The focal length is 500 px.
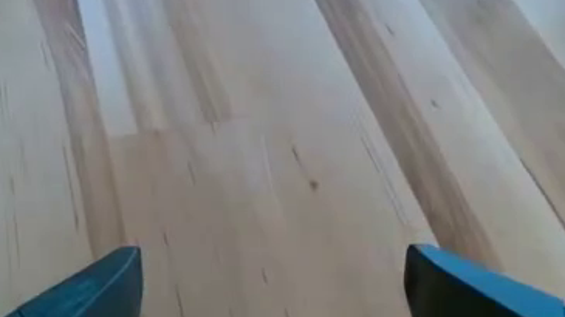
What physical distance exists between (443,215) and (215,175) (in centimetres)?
7.0

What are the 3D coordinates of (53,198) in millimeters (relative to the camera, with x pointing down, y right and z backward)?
(11, -63, -132)

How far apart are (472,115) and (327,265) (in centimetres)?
8.2

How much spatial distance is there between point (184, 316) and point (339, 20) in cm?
12.5

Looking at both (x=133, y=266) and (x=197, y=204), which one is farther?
(x=197, y=204)

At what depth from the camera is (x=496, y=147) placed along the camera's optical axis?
0.178 meters

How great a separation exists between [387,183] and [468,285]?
7.6 centimetres

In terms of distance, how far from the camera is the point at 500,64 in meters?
0.201

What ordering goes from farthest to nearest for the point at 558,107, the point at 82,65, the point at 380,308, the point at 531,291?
the point at 558,107, the point at 82,65, the point at 380,308, the point at 531,291

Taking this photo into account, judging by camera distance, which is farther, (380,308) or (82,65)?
(82,65)

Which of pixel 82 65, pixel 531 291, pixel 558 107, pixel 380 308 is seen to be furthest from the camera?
pixel 558 107

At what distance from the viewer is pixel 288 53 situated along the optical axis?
0.592 ft

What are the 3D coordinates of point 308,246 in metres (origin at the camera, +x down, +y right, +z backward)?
(0.025, 0.007, -0.142)

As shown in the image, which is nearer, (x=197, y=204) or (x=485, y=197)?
(x=197, y=204)

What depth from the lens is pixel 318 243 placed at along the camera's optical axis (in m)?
0.144

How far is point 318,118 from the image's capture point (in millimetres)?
168

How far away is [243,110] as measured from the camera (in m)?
0.163

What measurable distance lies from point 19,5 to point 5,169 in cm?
6.6

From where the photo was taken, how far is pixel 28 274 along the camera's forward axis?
120 mm

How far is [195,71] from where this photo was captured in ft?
0.548

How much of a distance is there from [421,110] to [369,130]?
0.023 m

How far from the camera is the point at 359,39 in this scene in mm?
192

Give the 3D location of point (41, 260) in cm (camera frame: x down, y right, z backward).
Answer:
(2.6, -6.2, -12.3)
